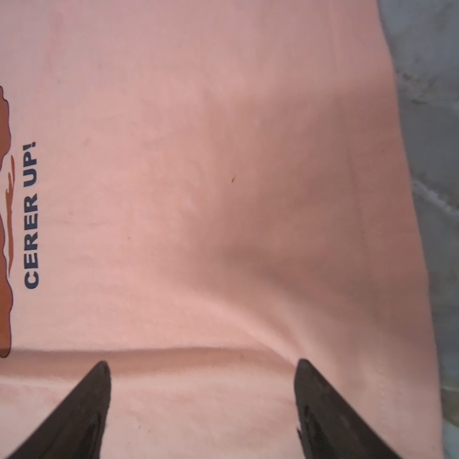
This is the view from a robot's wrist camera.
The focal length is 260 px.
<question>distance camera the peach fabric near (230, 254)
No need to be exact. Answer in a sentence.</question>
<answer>From where the picture was taken, the peach fabric is about 14cm away.</answer>
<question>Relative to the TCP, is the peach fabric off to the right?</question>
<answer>yes</answer>
